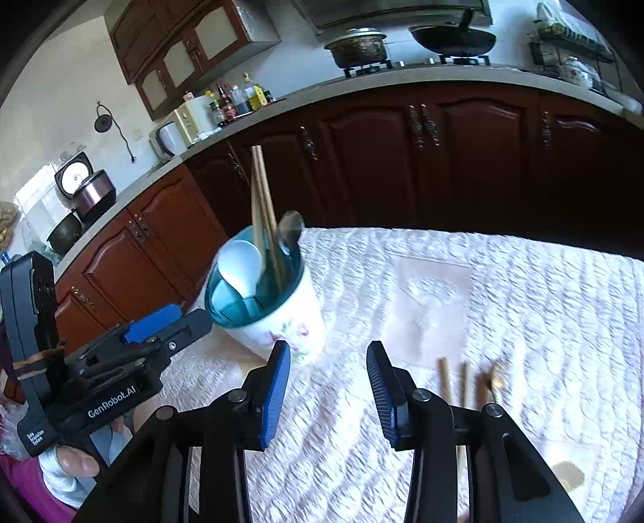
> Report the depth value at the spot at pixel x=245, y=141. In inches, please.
approximately 34.6 inches
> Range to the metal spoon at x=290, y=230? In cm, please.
approximately 24.6 centimetres
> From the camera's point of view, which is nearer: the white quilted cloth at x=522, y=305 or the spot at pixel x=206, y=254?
the white quilted cloth at x=522, y=305
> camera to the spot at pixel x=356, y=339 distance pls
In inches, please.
approximately 11.4 inches
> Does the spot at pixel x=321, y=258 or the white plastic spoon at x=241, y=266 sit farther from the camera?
the spot at pixel x=321, y=258
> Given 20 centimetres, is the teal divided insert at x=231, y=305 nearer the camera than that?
no
